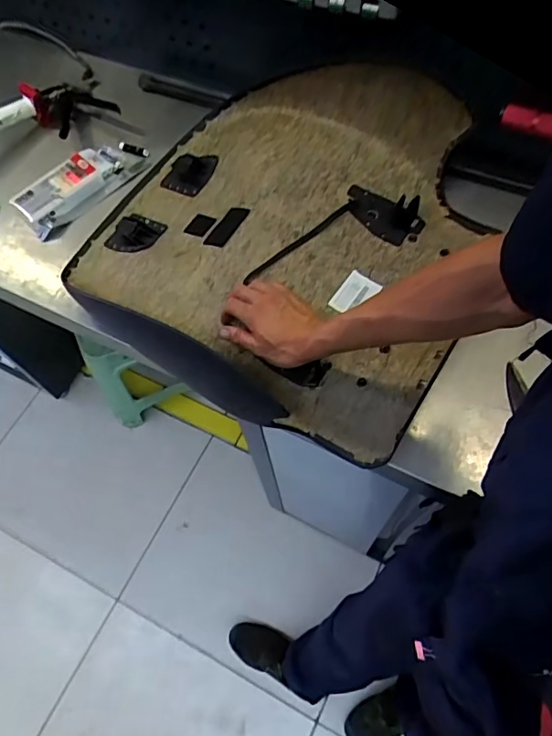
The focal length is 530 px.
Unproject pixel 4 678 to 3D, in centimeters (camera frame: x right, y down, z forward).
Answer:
(-70.4, 80.4, 137.9)

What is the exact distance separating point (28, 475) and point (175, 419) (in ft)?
1.440

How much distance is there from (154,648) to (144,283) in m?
1.041

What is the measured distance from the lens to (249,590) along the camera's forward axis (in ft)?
4.573

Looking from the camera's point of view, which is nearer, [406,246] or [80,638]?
[406,246]

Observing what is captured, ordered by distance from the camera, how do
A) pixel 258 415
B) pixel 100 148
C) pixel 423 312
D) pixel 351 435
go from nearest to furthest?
1. pixel 423 312
2. pixel 258 415
3. pixel 351 435
4. pixel 100 148

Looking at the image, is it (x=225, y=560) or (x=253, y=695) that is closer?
(x=253, y=695)

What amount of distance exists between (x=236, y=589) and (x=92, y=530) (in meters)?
0.441

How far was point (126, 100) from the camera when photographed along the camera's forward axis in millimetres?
1014

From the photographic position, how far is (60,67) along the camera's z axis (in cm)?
109.0

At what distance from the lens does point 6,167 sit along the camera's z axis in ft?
3.253

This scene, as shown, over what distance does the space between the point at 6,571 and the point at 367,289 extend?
4.226 ft

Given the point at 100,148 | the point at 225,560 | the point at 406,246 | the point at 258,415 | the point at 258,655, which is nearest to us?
the point at 258,415

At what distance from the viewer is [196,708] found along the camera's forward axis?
1.318m

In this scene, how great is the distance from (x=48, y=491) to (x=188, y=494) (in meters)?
0.398

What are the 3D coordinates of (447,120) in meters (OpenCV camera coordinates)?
(0.247, -0.357, 0.766)

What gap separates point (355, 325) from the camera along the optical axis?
1.896ft

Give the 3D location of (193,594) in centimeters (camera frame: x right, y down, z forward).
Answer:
(-21.8, 59.7, 140.5)

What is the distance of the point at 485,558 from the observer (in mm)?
356

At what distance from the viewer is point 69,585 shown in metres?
1.434

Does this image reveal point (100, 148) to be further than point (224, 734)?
No

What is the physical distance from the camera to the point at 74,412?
1629 millimetres

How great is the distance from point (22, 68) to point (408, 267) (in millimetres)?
919
